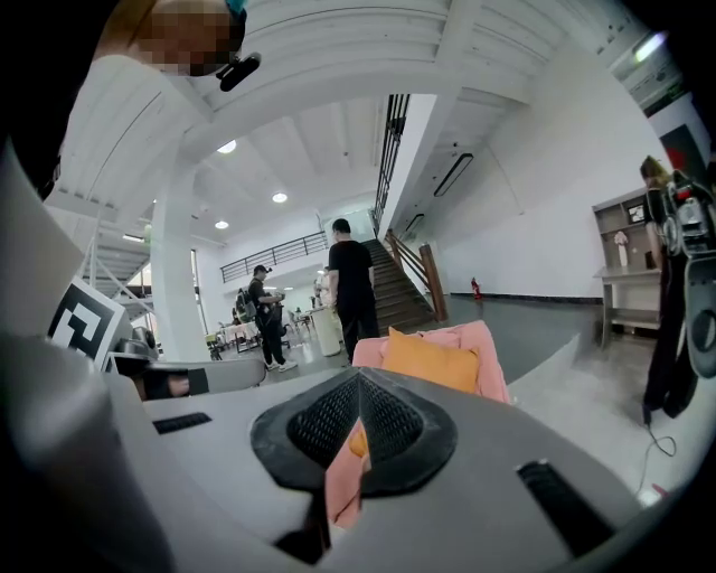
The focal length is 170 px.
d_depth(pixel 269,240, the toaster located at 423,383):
no toaster visible
lens-to-cushion located at 431,362 distance:
1.8 ft
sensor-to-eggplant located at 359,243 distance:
not in the image
measured depth of pixel 241,341:
13.2 ft
